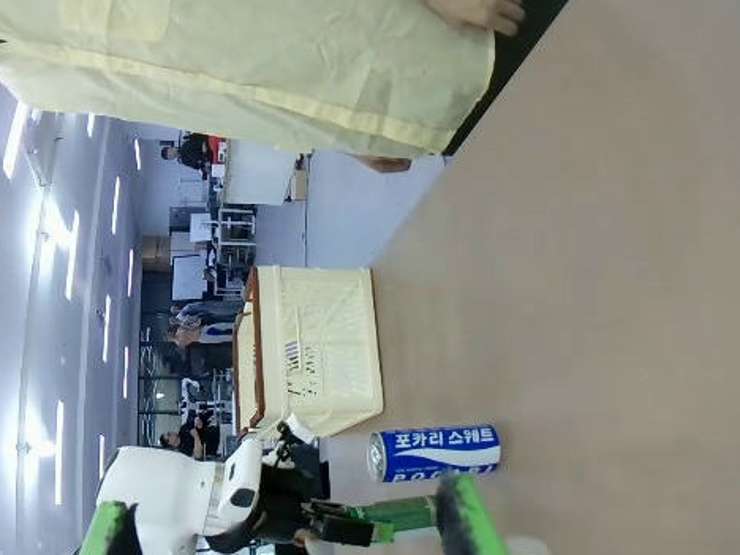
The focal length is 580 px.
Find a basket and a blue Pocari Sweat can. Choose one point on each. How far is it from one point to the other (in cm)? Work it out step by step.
Basket: pixel (305, 339), depth ≈ 82.6 cm
Blue Pocari Sweat can: pixel (418, 453), depth ≈ 50.9 cm
Difference in the image plane ≈ 14.2 cm
Depth difference = 82.6 - 50.9 = 31.7 cm
Distance = sqrt(difference in the image plane^2 + depth difference^2) = sqrt(14.2^2 + 31.7^2) = 34.7 cm
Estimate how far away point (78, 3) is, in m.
0.49
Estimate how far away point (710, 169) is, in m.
0.26
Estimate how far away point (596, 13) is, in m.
0.34
